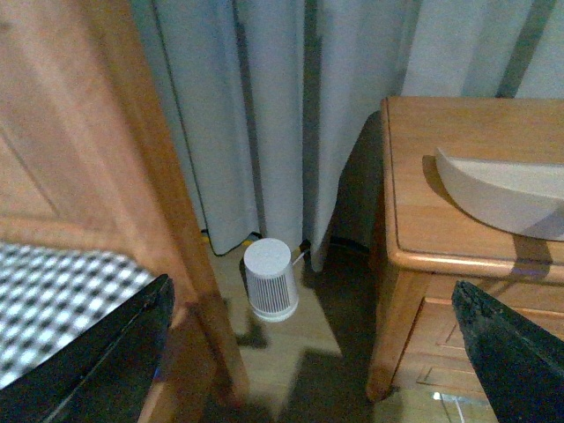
Compared with the fingertips, the black-and-white checked cloth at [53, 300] sits off to the side by 25.9cm left.
Depth-wise, along the approach, the black-and-white checked cloth lies in front of the fingers by 20.8cm.
